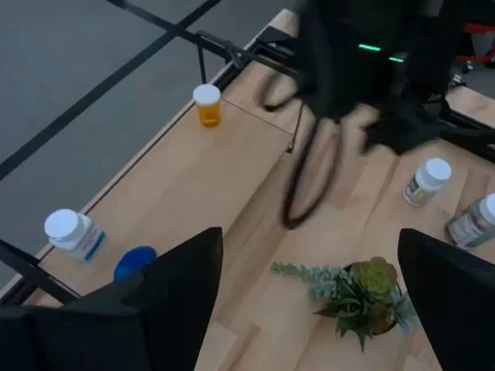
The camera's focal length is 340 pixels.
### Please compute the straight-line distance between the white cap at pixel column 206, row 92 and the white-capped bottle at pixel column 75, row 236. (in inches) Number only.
12

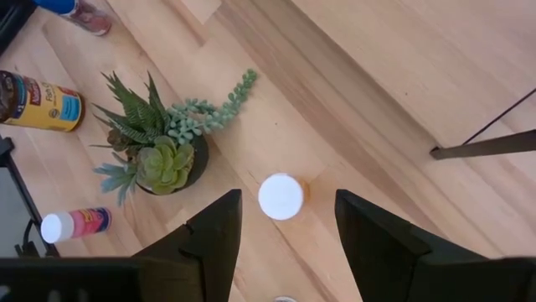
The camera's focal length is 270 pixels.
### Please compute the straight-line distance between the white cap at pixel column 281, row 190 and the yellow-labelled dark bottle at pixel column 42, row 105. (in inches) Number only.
15

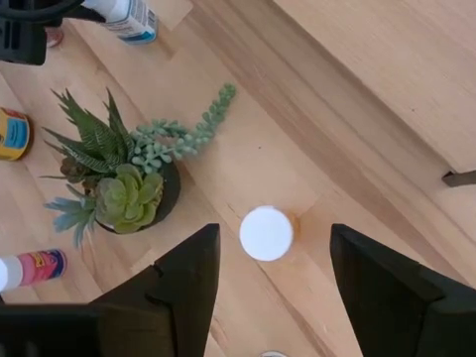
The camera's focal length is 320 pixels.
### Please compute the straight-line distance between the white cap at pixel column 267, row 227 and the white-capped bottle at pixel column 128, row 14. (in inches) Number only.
11

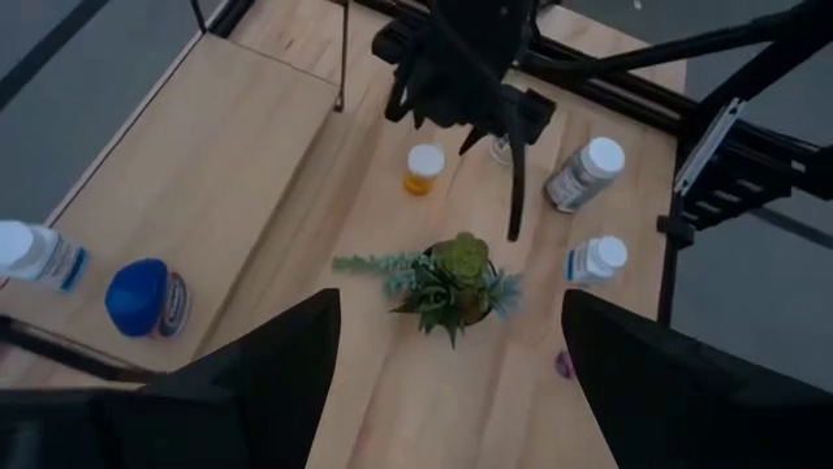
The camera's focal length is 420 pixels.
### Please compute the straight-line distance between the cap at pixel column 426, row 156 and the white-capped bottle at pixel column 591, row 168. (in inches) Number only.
8

